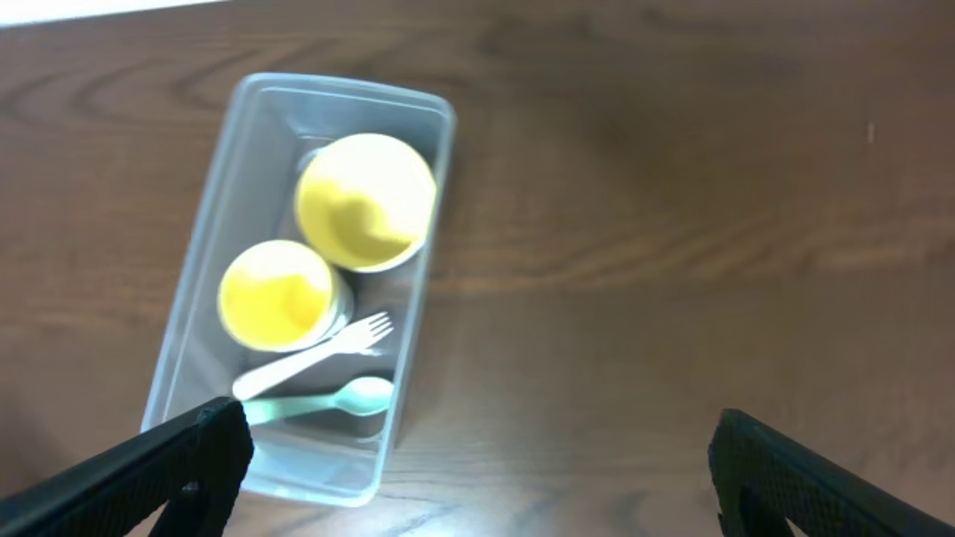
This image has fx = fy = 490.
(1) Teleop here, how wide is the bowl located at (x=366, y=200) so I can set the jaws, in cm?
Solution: About 12.2 centimetres across.
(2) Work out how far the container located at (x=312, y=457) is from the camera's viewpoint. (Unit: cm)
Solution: Its depth is about 44.0 centimetres.
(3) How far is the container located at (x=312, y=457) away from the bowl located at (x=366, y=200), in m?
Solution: Around 0.241 metres, point to point.
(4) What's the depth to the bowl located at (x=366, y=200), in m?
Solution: Close to 0.456 metres.
